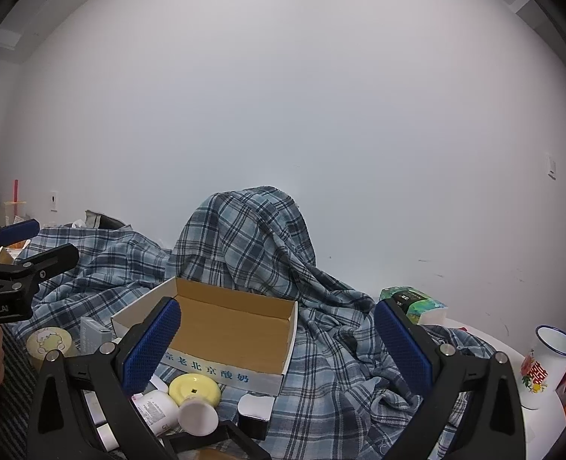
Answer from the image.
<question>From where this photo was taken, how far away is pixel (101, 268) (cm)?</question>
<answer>Approximately 37.7 centimeters.</answer>
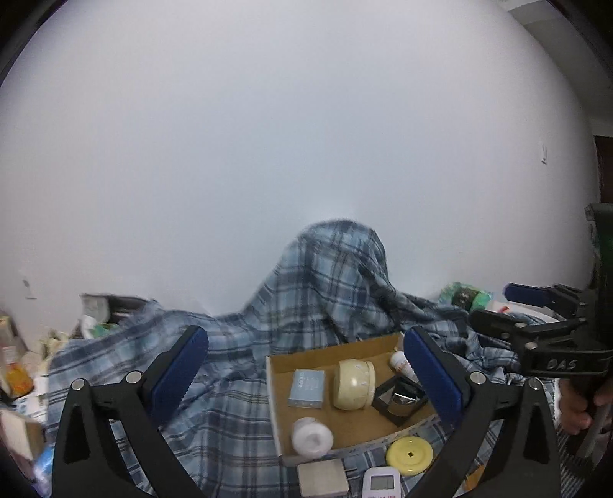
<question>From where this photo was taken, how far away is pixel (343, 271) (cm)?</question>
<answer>Approximately 35.9 centimeters.</answer>
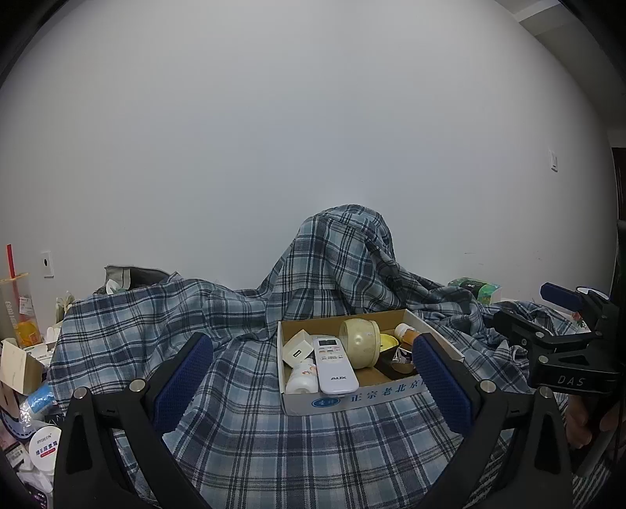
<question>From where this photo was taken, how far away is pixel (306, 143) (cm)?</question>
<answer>Approximately 50.3 centimeters.</answer>
